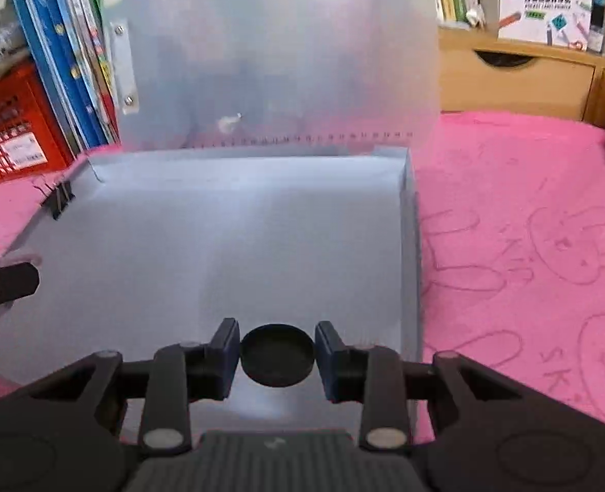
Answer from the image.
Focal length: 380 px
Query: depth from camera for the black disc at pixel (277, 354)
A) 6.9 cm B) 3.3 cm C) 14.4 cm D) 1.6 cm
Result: C)
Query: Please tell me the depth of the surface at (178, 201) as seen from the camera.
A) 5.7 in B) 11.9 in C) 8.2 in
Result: B)
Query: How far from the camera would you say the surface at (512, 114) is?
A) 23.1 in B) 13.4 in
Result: B)
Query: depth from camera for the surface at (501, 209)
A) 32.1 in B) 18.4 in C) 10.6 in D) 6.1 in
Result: C)
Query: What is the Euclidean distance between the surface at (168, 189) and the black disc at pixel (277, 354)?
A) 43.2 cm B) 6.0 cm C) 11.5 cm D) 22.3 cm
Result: D)
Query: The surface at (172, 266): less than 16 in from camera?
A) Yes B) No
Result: A)
